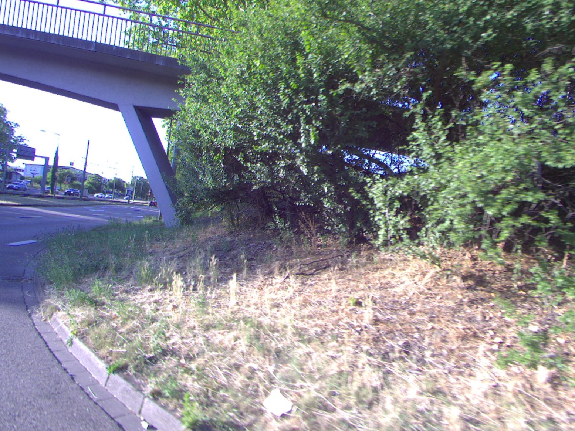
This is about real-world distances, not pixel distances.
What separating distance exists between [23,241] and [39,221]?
26.2ft

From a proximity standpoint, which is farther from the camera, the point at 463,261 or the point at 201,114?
the point at 201,114

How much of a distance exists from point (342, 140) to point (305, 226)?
10.8 ft

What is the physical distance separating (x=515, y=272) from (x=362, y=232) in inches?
111

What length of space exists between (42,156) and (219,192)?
212ft

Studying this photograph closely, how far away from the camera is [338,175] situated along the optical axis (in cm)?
572

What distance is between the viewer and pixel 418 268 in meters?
5.18

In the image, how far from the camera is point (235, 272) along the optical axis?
628cm

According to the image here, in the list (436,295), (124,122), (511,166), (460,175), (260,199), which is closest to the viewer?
(511,166)

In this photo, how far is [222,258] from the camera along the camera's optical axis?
721cm

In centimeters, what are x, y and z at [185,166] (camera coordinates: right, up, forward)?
(-273, 125, 1013)

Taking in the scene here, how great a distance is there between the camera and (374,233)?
662 centimetres

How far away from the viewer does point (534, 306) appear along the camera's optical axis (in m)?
3.98

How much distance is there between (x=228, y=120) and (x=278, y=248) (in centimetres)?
250

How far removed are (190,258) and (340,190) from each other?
3.31 metres

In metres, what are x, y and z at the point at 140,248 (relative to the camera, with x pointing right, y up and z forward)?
(-3.24, -0.71, 8.35)

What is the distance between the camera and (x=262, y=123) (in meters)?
5.79

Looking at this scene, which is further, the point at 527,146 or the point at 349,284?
the point at 349,284

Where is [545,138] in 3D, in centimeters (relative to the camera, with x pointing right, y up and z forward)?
(213, 61, 286)

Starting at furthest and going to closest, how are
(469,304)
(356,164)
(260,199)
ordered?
(260,199) > (356,164) > (469,304)

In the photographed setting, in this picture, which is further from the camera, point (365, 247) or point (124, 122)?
point (124, 122)

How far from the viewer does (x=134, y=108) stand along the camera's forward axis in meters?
13.2

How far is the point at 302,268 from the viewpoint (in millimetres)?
5830
